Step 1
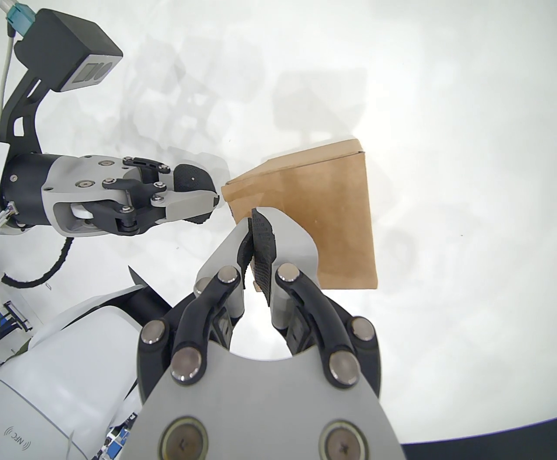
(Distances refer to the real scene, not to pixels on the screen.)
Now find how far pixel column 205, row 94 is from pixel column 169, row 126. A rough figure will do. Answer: Around 0.06 meters, point to point.
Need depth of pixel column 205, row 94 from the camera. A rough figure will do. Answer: Depth: 0.19 meters.
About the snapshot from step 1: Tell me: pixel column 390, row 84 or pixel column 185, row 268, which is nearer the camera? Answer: Pixel column 390, row 84, it seems.
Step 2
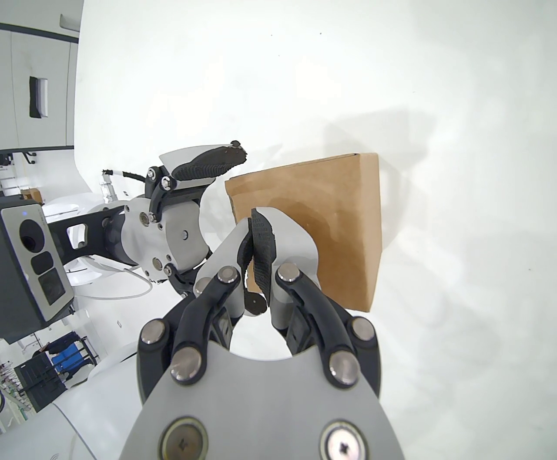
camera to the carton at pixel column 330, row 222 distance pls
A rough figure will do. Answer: Close to 0.10 meters.
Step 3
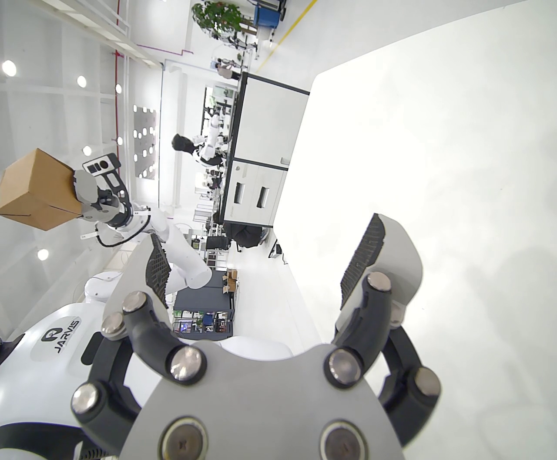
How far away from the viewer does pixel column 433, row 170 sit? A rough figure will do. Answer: Estimated at 0.26 meters.
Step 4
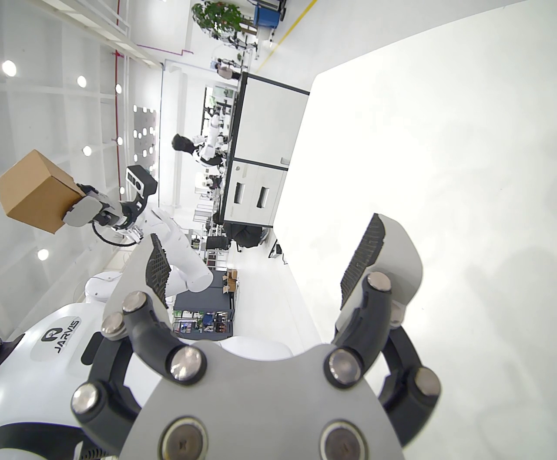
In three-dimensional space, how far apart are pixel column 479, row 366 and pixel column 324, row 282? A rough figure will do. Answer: Approximately 0.31 meters.
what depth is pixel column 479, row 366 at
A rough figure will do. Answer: 0.18 meters.
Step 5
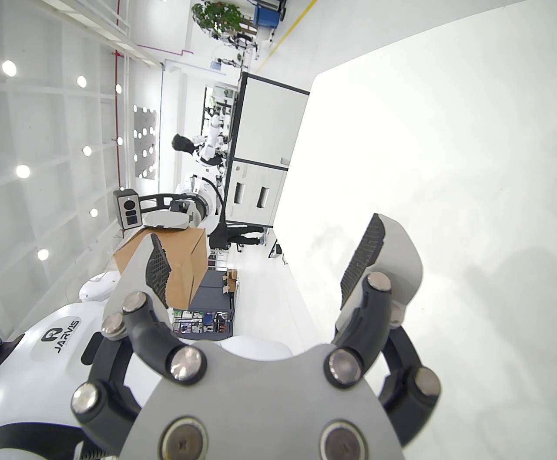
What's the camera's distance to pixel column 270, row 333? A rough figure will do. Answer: Its depth is about 2.62 meters.
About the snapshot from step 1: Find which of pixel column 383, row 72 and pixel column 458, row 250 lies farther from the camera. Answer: pixel column 458, row 250
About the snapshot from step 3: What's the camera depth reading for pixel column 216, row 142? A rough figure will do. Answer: Around 2.00 meters.
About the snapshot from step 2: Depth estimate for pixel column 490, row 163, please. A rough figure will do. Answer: Depth: 0.12 meters.
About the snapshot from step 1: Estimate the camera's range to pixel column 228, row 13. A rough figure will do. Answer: Estimated at 0.16 meters.
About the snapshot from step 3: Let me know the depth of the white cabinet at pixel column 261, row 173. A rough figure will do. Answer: About 1.07 meters.
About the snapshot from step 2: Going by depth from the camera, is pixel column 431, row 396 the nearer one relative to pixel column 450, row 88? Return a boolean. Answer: false
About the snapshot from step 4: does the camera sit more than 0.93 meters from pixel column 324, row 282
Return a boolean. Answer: false
